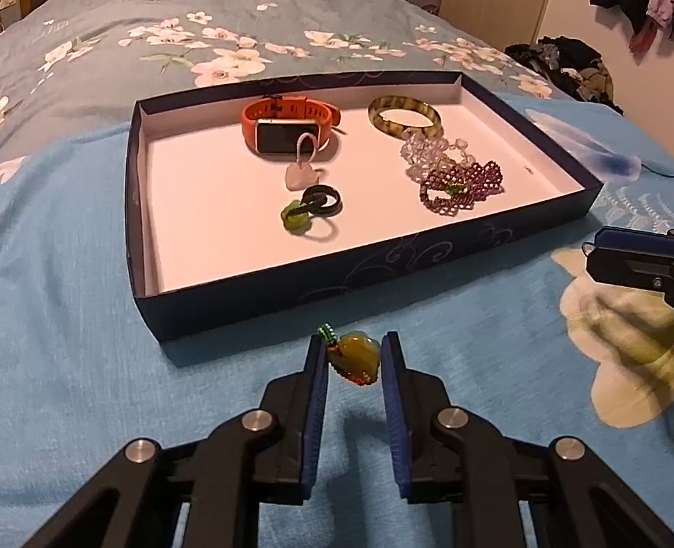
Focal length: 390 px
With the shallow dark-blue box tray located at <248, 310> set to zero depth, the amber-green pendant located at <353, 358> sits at -42 millimetres.
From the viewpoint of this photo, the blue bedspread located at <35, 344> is 143 millimetres away.
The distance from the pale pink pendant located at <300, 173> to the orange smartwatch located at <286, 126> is 37 millimetres.
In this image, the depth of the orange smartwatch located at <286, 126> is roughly 237 millimetres.
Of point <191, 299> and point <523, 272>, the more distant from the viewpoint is point <523, 272>.
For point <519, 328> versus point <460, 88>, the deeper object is point <460, 88>.
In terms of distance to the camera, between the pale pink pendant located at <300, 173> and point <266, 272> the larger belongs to the pale pink pendant located at <300, 173>.
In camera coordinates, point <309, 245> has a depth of 205 millimetres.
